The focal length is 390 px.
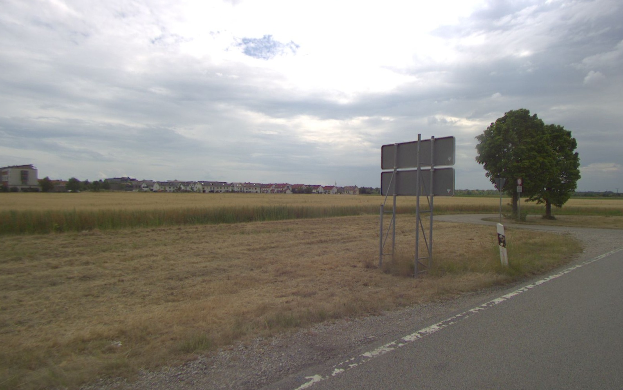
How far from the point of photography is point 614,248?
11.8 metres

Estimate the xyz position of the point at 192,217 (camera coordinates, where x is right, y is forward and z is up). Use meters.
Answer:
(-6.29, 20.61, -1.13)

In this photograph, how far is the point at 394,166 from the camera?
9511mm

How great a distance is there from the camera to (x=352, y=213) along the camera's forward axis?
30.1 m

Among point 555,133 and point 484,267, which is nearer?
point 484,267

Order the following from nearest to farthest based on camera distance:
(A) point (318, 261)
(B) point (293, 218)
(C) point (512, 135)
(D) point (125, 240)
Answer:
(A) point (318, 261)
(D) point (125, 240)
(B) point (293, 218)
(C) point (512, 135)

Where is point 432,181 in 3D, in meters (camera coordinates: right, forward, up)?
(2.68, 8.55, 0.29)

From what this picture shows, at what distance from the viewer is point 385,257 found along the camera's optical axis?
9.86 meters

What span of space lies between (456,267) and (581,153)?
33.2 m

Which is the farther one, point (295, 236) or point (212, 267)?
point (295, 236)

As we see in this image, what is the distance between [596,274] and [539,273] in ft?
3.67

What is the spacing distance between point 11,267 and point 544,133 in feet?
107

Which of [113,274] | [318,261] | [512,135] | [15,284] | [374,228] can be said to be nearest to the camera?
[15,284]

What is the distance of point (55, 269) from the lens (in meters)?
8.56

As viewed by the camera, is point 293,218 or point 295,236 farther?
point 293,218

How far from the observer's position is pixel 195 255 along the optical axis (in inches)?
414

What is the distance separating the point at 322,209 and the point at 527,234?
15.1 metres

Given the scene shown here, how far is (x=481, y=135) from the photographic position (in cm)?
3073

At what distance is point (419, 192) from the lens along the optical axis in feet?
29.3

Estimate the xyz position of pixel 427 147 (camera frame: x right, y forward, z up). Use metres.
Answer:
(2.63, 8.78, 1.04)

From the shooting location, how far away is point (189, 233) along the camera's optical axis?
51.3 ft

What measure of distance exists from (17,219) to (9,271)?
9006 millimetres

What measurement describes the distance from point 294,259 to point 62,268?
524cm
